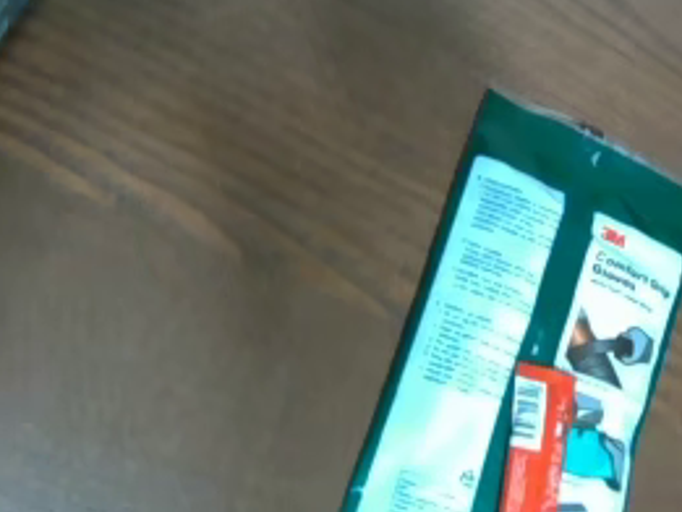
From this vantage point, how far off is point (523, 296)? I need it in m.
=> approximately 0.407 meters
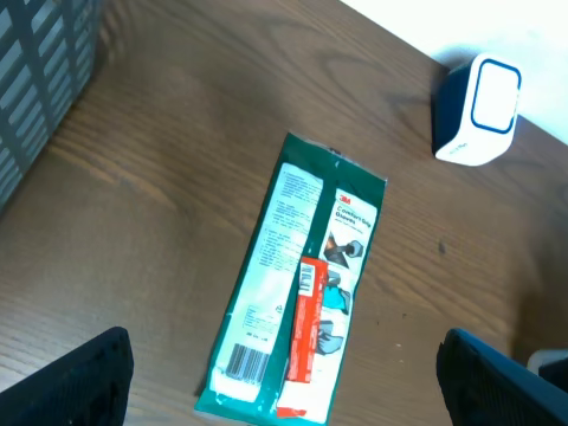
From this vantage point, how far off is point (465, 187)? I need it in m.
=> approximately 0.531 meters
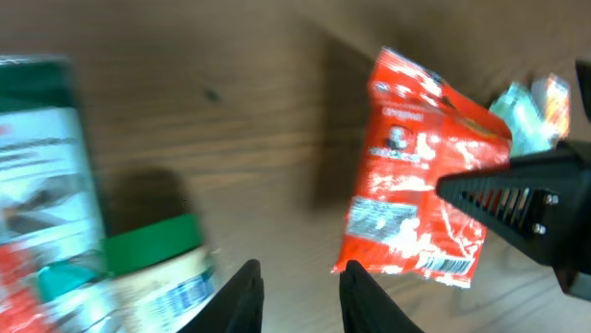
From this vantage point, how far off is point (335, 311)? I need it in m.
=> approximately 0.299 meters
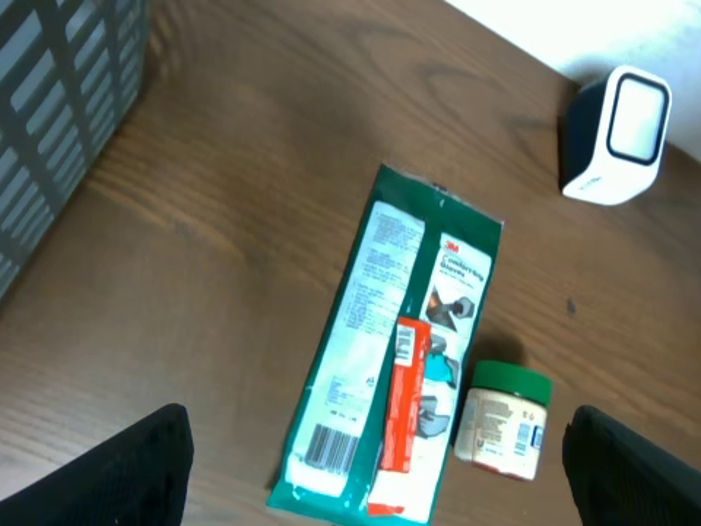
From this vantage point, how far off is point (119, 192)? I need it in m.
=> approximately 0.371 meters
